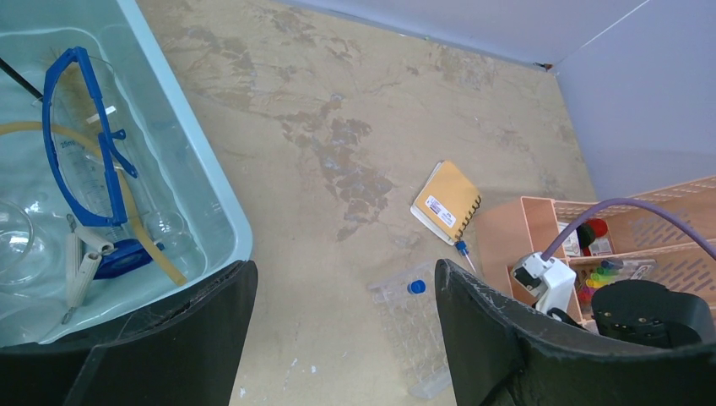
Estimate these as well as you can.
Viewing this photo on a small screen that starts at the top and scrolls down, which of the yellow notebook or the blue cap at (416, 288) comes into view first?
the yellow notebook
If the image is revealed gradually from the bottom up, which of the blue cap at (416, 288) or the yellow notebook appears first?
the blue cap
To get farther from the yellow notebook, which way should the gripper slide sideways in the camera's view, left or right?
left
